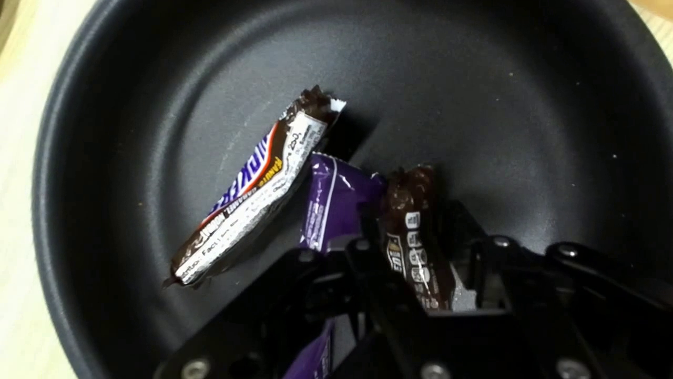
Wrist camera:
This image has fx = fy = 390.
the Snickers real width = 2.8 cm.
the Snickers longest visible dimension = 12.4 cm.
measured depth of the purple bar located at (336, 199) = 17.3 cm.
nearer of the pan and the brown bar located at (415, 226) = The brown bar.
